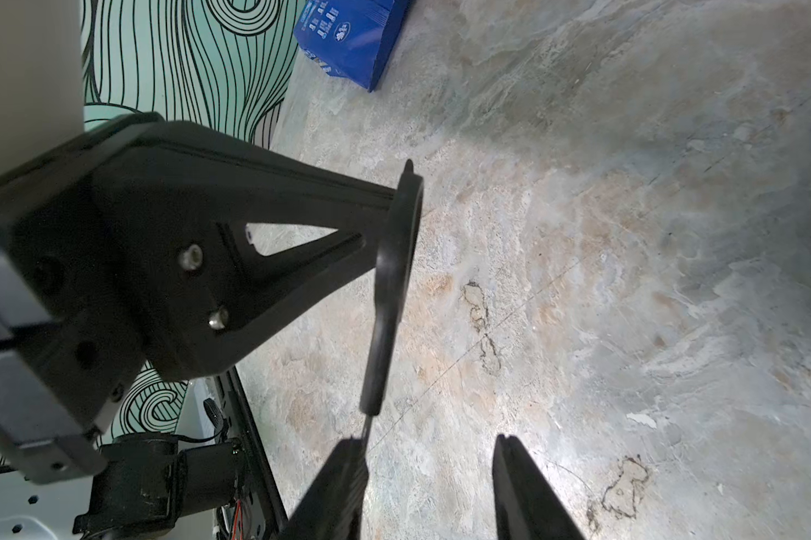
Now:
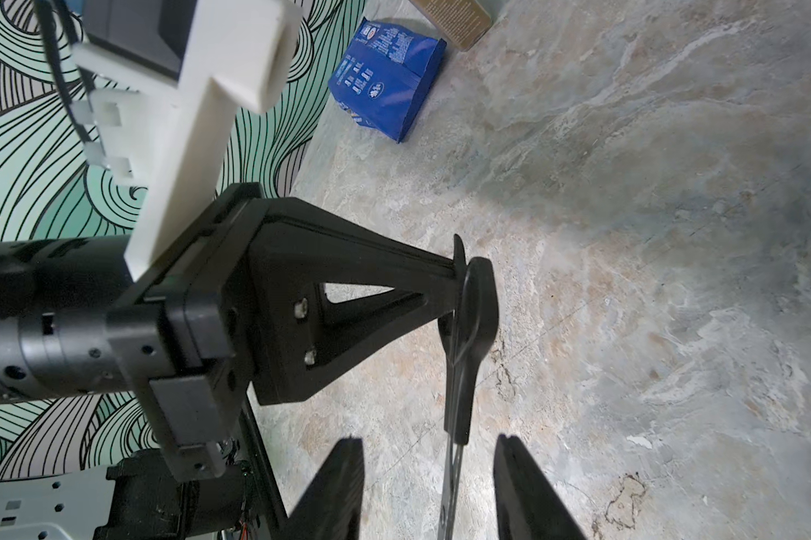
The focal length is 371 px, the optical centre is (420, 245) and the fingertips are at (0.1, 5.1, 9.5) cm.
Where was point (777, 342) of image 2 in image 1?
out of view
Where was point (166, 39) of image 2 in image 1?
out of view
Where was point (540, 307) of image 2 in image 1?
[526, 267]
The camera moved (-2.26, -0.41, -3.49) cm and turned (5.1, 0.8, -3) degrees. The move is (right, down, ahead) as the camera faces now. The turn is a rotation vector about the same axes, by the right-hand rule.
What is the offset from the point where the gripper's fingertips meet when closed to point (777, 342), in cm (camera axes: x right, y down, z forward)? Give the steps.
Match in image 1: out of view, so can't triangulate
Estimated depth ≈ 16.4 cm
Right of the camera ≈ 15.9 cm
Down from the camera ≈ 4.0 cm
Offset = (right, down, depth) - fingertips = (15.9, 4.0, 16.4) - (0.1, 5.1, 9.5) = (15.8, -1.1, 6.9) cm
Between the fingers? no
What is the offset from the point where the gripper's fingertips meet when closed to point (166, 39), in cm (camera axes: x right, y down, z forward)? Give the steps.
Match in image 1: out of view, so can't triangulate
Estimated depth ≈ 10.2 cm
Right of the camera ≈ -7.0 cm
Down from the camera ≈ -5.3 cm
Offset = (right, down, depth) - fingertips = (-7.0, -5.3, 10.2) - (0.1, 5.1, 9.5) = (-7.1, -10.4, 0.7) cm
Between the fingers? no
